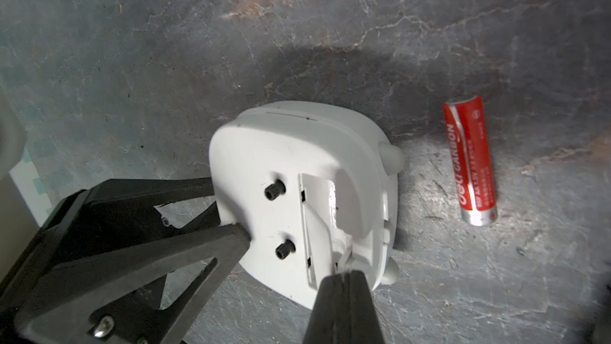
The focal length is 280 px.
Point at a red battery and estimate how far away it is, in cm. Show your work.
Position in the image: (464, 112)
Endpoints: (462, 101), (480, 226)
Span in the image = √((480 − 462)² + (226 − 101)²) = 126 px
True span ≈ 4.7 cm
Distance from the camera = focal length × true span / span in the image = 280 × 4.7 / 126 = 10.4 cm
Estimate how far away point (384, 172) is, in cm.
12.4
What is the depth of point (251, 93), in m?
0.169
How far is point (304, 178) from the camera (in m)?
0.119
